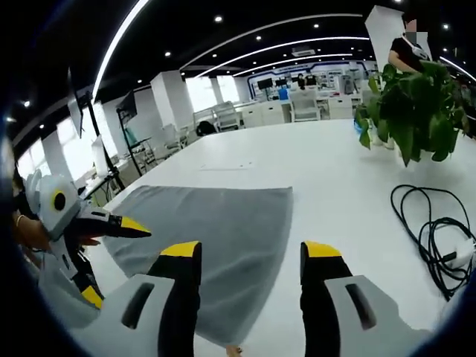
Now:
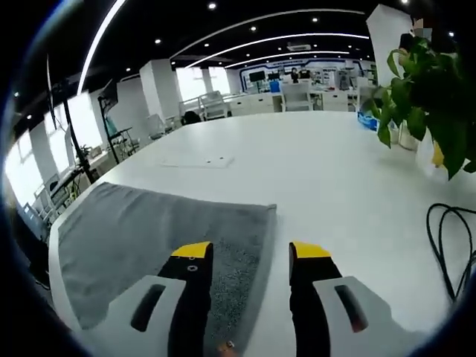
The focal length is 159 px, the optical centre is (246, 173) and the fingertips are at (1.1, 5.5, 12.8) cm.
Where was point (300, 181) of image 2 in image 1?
[307, 176]
